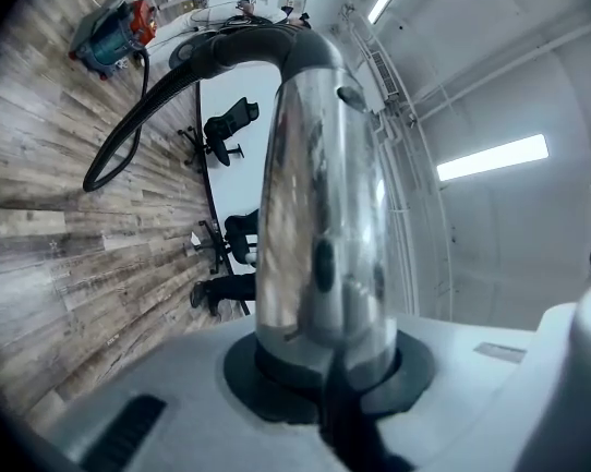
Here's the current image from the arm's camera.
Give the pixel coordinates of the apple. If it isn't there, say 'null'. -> null
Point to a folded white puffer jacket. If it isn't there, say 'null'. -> null
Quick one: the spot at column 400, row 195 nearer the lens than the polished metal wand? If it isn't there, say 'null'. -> nope
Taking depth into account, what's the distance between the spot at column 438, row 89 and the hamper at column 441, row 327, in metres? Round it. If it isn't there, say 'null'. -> null
